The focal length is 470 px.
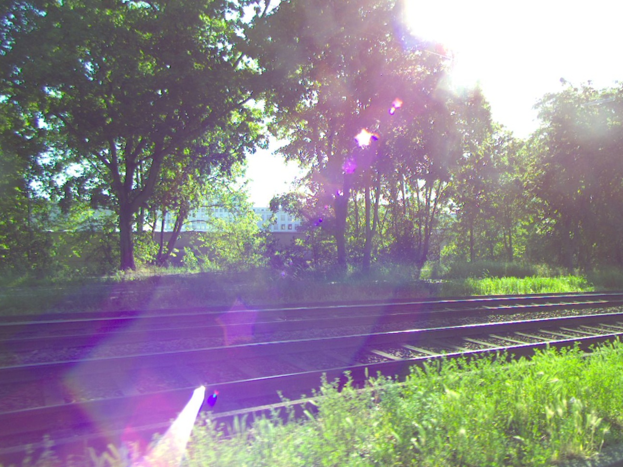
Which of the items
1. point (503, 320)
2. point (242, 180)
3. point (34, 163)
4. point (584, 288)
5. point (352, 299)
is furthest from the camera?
point (242, 180)

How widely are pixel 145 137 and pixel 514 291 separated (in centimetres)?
1675

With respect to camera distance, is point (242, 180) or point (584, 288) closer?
point (584, 288)

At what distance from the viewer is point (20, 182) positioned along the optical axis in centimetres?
3074

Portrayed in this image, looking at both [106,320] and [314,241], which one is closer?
[106,320]

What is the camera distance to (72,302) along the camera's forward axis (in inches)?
346

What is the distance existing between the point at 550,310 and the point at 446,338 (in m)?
4.29

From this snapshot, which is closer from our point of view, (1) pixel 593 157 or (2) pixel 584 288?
(2) pixel 584 288

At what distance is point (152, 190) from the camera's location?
26.3 meters

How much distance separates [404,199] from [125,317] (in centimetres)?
2976

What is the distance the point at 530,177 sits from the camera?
2939cm

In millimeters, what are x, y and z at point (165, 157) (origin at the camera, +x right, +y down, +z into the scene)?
(-7256, -3614, 23395)

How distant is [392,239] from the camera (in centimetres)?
3159

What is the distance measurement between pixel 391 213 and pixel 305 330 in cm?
3130

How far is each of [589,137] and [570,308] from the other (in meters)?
20.1

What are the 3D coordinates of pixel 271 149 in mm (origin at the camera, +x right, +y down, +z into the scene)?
(-2331, -4607, 27048)

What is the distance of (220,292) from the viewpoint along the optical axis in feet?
34.3

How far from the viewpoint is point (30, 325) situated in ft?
23.9

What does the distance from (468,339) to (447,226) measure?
35.6m

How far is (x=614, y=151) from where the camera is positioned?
85.5 feet

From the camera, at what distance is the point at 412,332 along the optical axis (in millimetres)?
7487

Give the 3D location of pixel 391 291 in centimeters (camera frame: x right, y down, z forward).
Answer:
(208, 149, 1249)

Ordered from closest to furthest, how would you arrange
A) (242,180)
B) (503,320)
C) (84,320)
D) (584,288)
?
(84,320) < (503,320) < (584,288) < (242,180)
